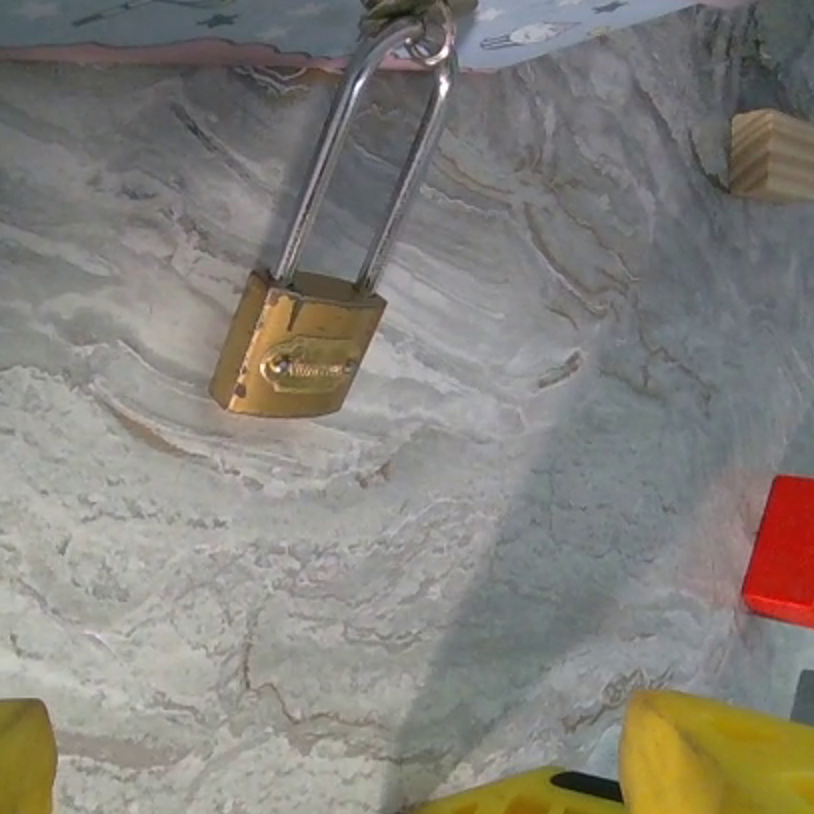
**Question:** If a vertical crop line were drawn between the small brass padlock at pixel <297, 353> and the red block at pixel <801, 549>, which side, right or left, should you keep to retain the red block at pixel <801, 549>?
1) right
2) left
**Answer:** 1) right

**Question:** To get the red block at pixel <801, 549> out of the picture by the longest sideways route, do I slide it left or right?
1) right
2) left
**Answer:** 2) left

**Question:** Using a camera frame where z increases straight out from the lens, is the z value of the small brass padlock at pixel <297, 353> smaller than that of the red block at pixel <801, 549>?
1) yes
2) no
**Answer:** 1) yes

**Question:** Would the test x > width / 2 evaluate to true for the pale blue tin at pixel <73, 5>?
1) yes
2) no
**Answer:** 2) no

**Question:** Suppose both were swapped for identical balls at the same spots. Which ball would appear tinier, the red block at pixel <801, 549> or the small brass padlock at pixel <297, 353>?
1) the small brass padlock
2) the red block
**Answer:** 2) the red block

